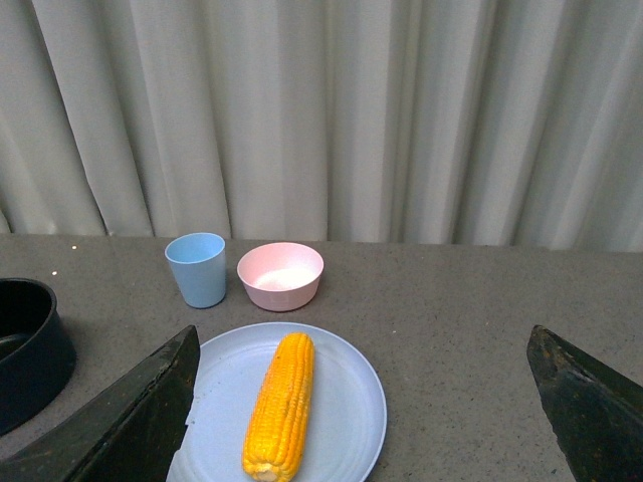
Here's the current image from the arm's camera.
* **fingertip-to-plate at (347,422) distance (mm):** 320
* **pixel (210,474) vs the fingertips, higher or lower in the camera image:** lower
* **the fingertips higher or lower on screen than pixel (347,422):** higher
